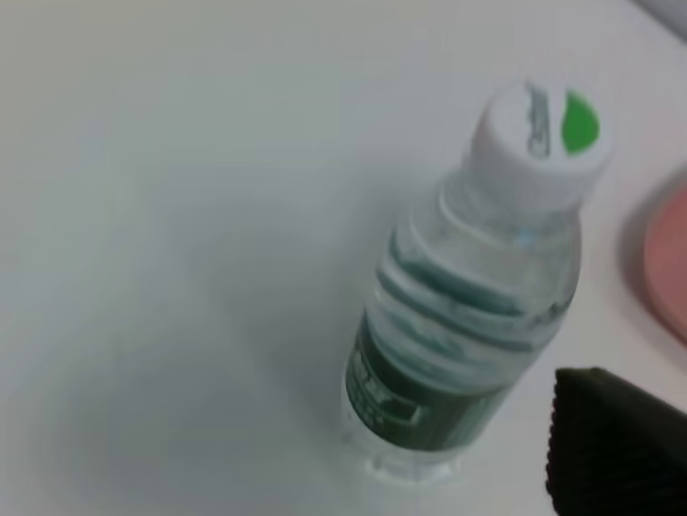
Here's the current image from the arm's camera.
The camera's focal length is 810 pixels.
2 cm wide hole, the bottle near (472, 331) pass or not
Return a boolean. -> False
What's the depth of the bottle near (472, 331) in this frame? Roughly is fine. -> Approx. 24 cm.
